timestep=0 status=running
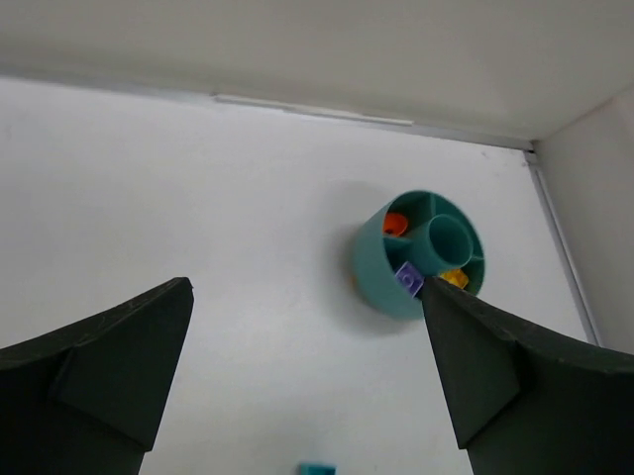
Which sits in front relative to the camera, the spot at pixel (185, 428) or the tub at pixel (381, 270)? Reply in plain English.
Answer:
Comparing the spot at pixel (185, 428) with the tub at pixel (381, 270), the nearer to the camera is the spot at pixel (185, 428).
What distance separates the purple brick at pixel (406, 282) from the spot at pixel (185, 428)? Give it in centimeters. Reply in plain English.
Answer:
distance from the purple brick at pixel (406, 282) to the spot at pixel (185, 428) is roughly 27.5 cm
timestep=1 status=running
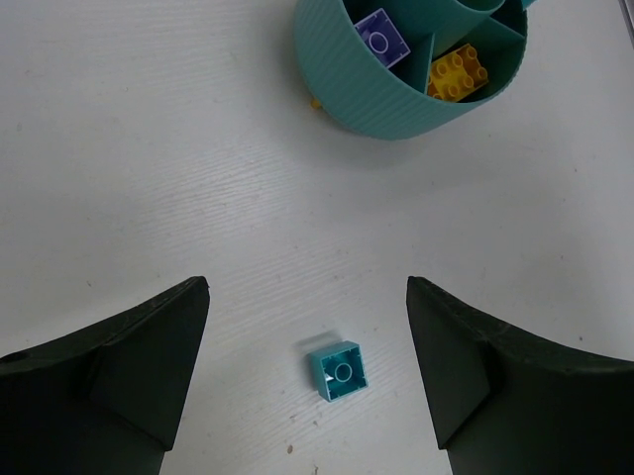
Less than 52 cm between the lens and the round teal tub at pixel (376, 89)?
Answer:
Yes.
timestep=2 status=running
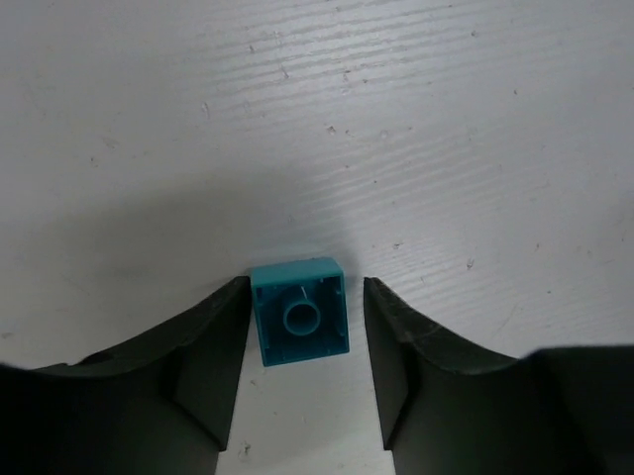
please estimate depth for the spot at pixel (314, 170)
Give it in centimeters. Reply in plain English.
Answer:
The image puts the spot at pixel (314, 170) at a depth of 14.6 cm.
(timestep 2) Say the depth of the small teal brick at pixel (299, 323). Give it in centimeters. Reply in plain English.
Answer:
In camera coordinates, the small teal brick at pixel (299, 323) has a depth of 14.0 cm.
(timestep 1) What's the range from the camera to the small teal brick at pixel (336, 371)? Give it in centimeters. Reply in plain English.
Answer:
The estimated depth of the small teal brick at pixel (336, 371) from the camera is 27.9 cm.
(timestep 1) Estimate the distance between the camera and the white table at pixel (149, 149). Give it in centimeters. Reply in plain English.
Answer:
Relative to the camera, the white table at pixel (149, 149) sits at a depth of 25.4 cm.
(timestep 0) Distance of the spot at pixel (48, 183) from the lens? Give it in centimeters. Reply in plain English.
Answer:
The image puts the spot at pixel (48, 183) at a depth of 39.9 cm.
